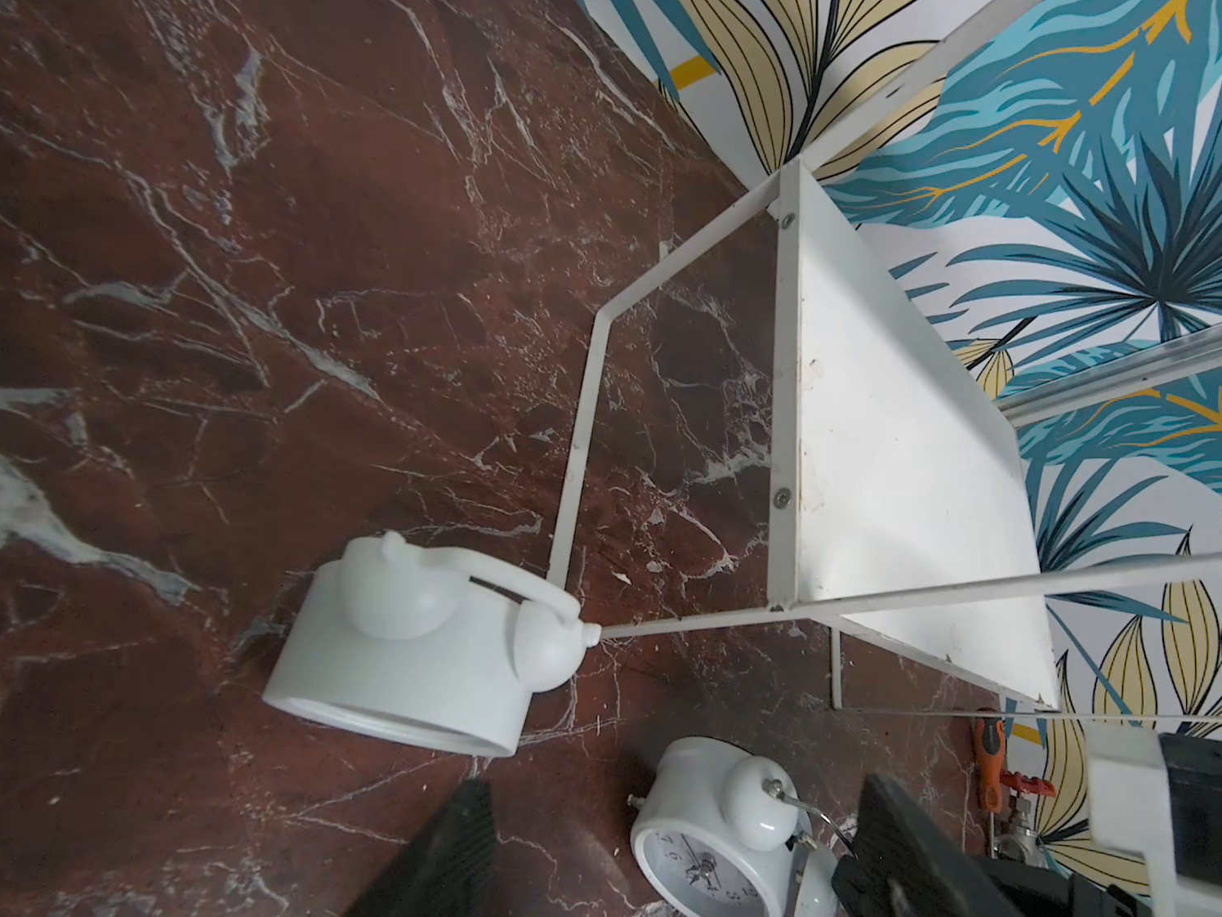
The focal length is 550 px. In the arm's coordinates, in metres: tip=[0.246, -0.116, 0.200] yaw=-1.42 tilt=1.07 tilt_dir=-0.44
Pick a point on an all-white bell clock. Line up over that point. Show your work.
All-white bell clock: at (402, 669)
Spot straight below the gripper: (335, 743)
Gap right in the picture ≈ -0.010 m, after correcting for the viewing angle (in raw pixels, the point is right of the landing spot)
Gap up in the picture ≈ 0.023 m
Picture right, in the arm's axes = (cos(yaw), sin(yaw)) = (cos(-1.42), sin(-1.42)) = (0.150, -0.989)
Picture up, in the arm's axes = (-sin(yaw), cos(yaw)) = (0.989, 0.150)
Move = gap right × picture right + gap up × picture up = -0.010 × (0.150, -0.989) + 0.023 × (0.989, 0.150) = (0.021, 0.013) m
Goal = tip + move = (0.246, -0.116) + (0.021, 0.013) = (0.267, -0.103) m
Distance to move = √(0.021² + 0.013²) = 0.025 m
Already lined up (within 0.02 m)? 0.025 ≥ 0.02, so no
